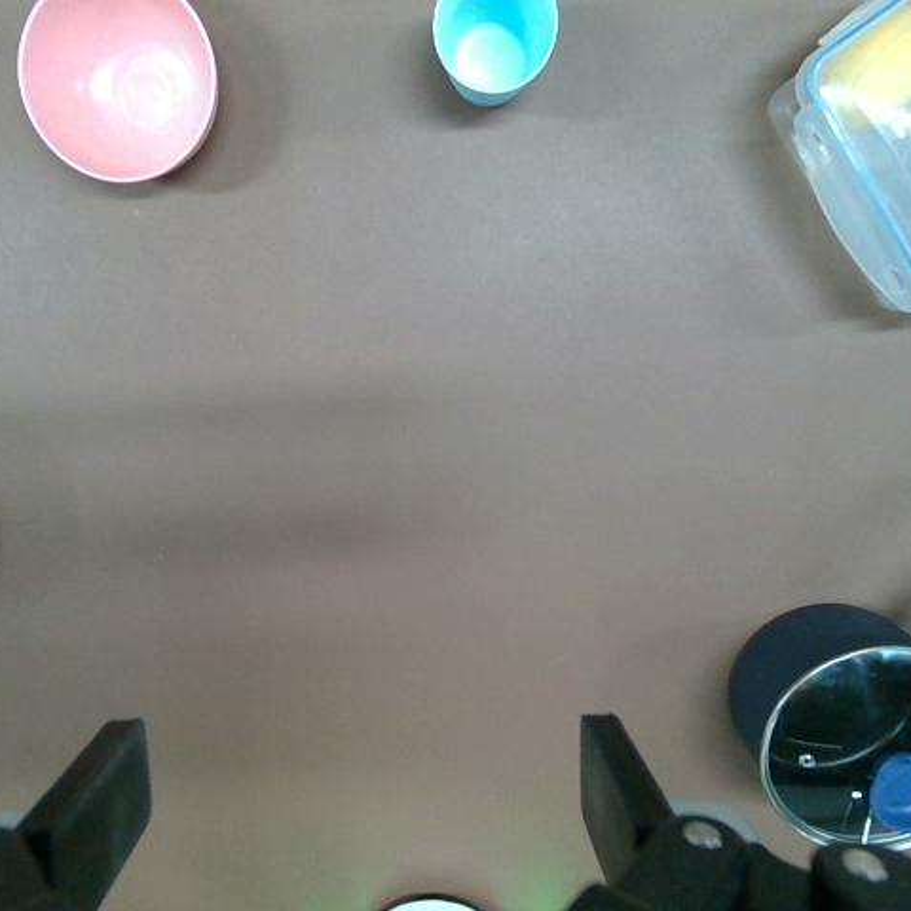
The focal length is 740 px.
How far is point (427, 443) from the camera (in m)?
0.590
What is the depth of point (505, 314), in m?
0.564
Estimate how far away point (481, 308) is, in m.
0.564
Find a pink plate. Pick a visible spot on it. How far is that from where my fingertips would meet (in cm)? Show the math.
Where the fingertips would meet: at (368, 725), depth ≈ 16.4 cm
Pink plate: at (118, 74), depth ≈ 53.6 cm
Ahead = object depth − fingertip depth = 53.6 − 16.4 = 37.2 cm
Right of the fingertips ≈ -20.9 cm
Down from the fingertips ≈ -34.2 cm
Straight-line distance = √(ahead² + right² + down²) = √(37.2² + (-20.9)² + (-34.2)²) = 54.7 cm
